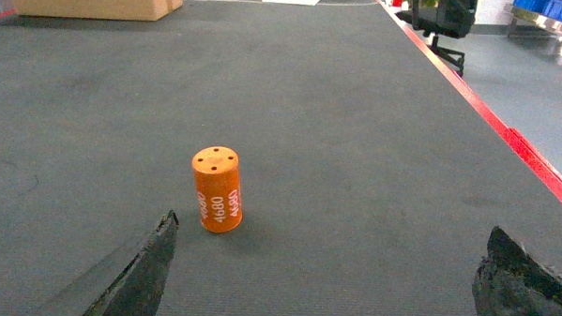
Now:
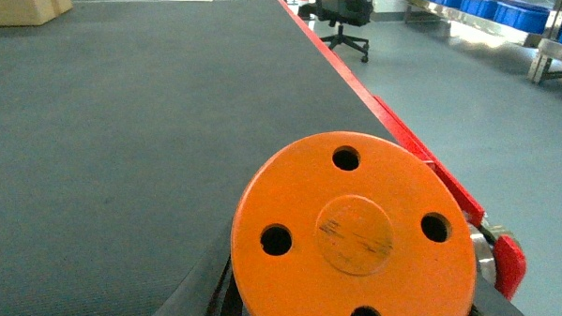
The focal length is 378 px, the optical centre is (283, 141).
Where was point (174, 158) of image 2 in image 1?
[292, 177]
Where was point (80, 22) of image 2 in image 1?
[189, 19]
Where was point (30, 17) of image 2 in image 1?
[148, 13]
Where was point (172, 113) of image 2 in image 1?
[284, 125]
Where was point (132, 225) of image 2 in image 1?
[253, 252]
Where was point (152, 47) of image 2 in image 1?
[259, 50]
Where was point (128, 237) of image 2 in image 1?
[249, 266]
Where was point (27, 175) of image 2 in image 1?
[147, 178]
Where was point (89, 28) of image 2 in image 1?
[198, 26]
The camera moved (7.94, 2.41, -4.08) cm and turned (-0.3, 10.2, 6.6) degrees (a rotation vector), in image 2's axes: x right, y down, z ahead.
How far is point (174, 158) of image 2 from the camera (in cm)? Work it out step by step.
In image 1: (292, 177)
Lens distortion: small
Without the rotation = (292, 177) rotated by (0.3, -10.2, -6.6) degrees = (228, 178)
Disparity in x = 228 - 174 = 54 px
Pixels from centre = 228 - 283 = -55 px
Depth = (focal length * move right - pixels from centre * move ahead) / disparity = (378 * 7.94 - (-55) * (-4.08)) / 54 = (3001.32 - 224.4) / 54 = 2776.92 / 54 = 51.4 cm
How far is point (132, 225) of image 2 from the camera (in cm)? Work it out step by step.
In image 1: (253, 252)
Lens distortion: small
Without the rotation = (253, 252) rotated by (0.3, -10.2, -6.6) degrees = (197, 260)
Disparity in x = 197 - 132 = 65 px
Pixels from centre = 197 - 283 = -86 px
Depth = (focal length * move right - pixels from centre * move ahead) / disparity = (378 * 7.94 - (-86) * (-4.08)) / 65 = (3001.32 - 350.88) / 65 = 2650.44 / 65 = 40.8 cm
